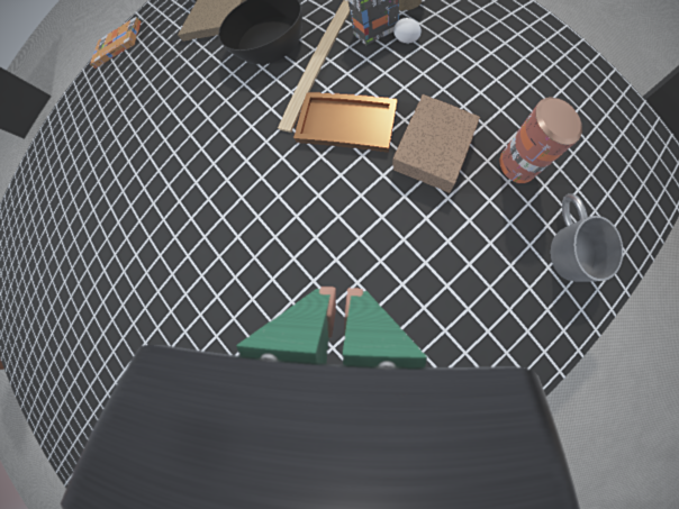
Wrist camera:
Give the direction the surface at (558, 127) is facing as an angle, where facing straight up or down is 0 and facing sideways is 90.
about 1 deg
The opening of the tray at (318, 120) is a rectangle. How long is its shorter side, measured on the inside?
about 5.9 cm
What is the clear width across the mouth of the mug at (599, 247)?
about 7.0 cm
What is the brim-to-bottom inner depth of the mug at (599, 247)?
about 5.8 cm
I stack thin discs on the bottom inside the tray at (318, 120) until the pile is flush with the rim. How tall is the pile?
about 0.8 cm
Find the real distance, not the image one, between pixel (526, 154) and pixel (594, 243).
about 16.6 cm
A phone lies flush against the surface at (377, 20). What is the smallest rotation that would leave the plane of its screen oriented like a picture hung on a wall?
about 0 deg
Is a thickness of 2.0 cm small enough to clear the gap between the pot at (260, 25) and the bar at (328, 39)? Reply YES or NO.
YES
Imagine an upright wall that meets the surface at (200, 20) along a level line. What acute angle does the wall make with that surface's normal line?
about 0 deg
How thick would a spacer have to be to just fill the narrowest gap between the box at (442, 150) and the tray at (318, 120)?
about 1.5 cm
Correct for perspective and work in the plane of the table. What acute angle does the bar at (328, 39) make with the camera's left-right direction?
about 71 deg
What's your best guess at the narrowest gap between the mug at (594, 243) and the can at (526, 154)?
about 4.2 cm
